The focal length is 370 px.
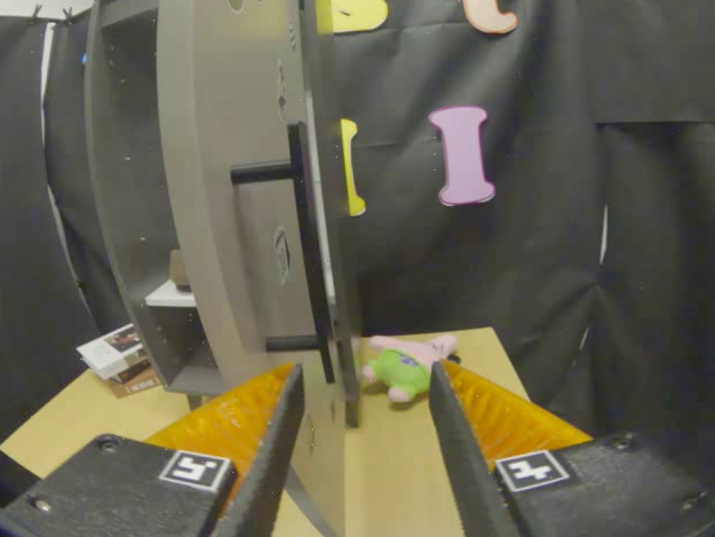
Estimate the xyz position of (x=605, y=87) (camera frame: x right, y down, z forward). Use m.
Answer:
(0.718, -0.559, 0.743)

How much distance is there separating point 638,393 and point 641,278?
1.435 ft

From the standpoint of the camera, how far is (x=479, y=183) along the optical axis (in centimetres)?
99.7

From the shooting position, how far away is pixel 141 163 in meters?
0.596

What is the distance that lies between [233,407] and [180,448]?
31 millimetres

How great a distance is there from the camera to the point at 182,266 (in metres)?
0.580

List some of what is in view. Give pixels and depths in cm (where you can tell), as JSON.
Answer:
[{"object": "grey shoe cabinet", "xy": [121, 182], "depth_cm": 54.2}, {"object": "black bar handle", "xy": [309, 243]}, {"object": "wooden table", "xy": [406, 504]}, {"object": "white shelf", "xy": [172, 295], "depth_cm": 60.0}]

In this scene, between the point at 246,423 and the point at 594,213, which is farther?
the point at 594,213

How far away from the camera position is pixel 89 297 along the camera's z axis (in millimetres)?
1112

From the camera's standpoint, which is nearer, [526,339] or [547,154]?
[547,154]

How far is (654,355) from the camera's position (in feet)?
2.583

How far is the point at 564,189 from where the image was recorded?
3.148ft

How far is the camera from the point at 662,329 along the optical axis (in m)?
0.757

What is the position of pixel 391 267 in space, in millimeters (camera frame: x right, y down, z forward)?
(104, -3, 1126)

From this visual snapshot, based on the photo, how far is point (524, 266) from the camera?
42.58 inches

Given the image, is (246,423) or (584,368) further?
(584,368)

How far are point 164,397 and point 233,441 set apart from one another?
89.6 centimetres

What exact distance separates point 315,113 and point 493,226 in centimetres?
76.7
